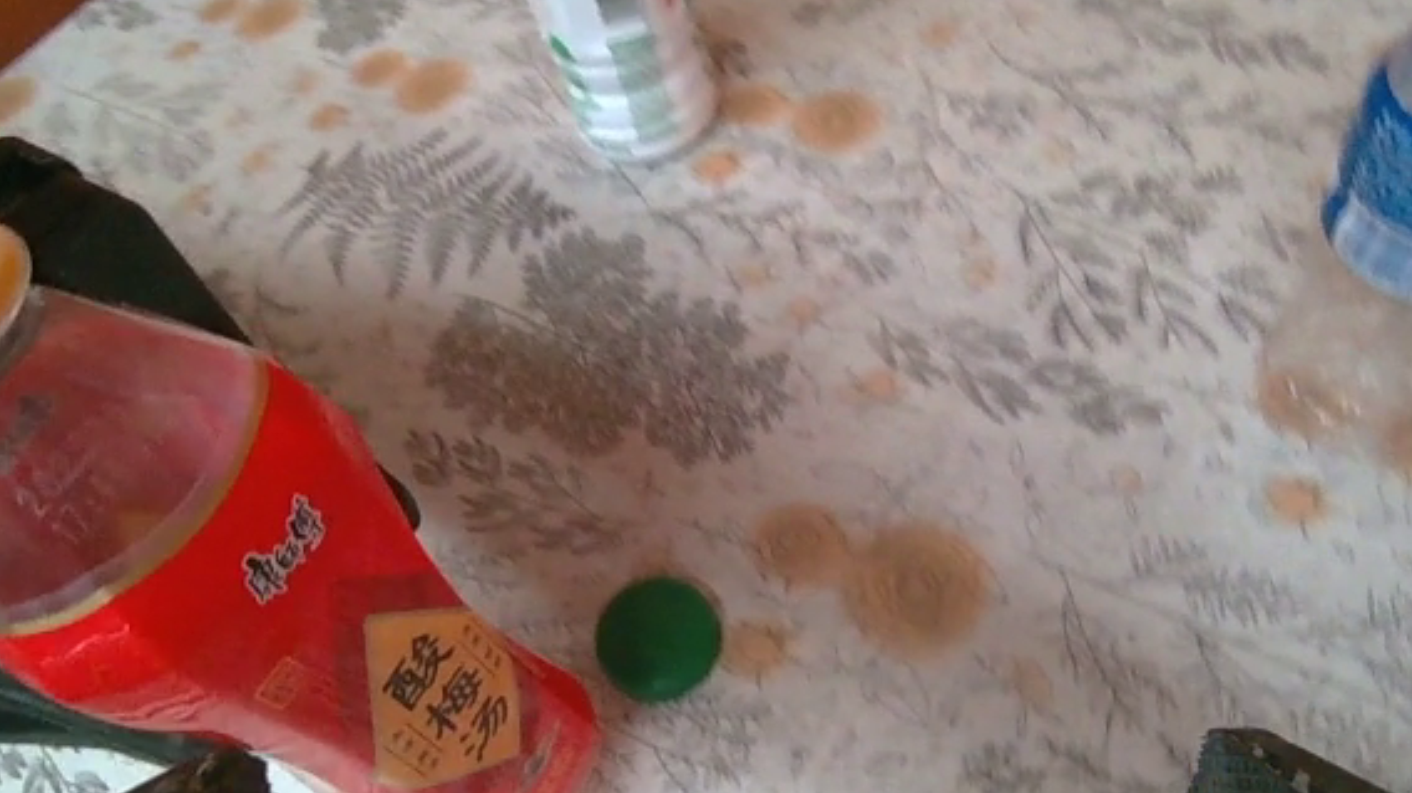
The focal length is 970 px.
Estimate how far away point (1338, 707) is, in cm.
26.7
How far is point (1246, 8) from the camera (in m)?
0.407
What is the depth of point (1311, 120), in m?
0.371
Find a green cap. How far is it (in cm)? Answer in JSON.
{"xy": [660, 637], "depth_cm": 31.3}
